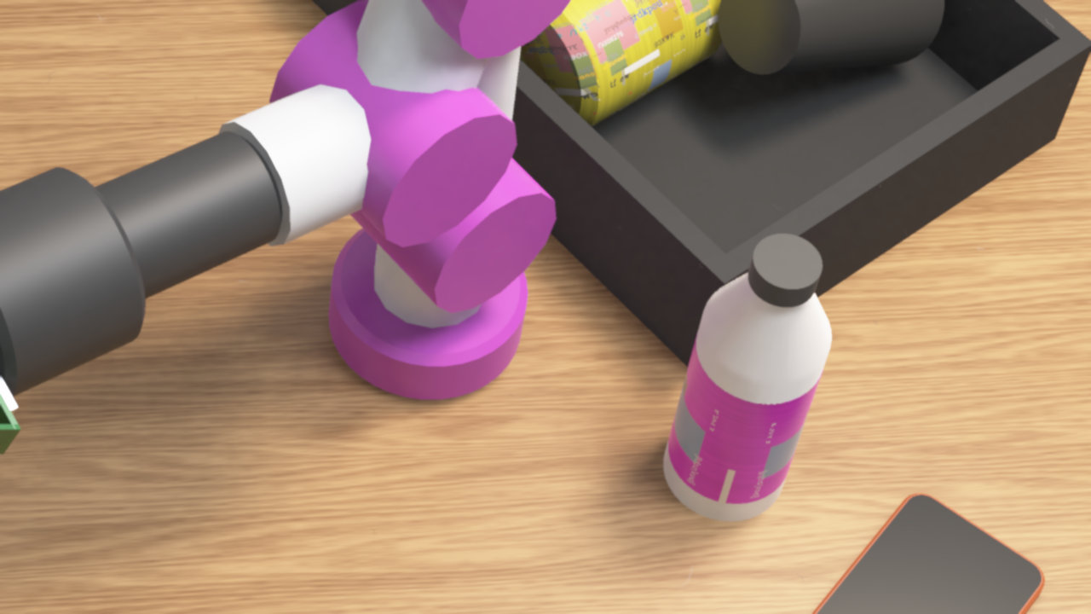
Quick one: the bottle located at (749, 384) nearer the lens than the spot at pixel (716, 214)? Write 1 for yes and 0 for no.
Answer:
1
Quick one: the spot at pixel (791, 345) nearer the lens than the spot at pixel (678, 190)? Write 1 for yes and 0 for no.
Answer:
1
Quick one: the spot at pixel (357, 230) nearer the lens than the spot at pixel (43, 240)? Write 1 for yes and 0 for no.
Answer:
0
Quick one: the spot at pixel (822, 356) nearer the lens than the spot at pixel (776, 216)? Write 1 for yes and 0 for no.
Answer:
1
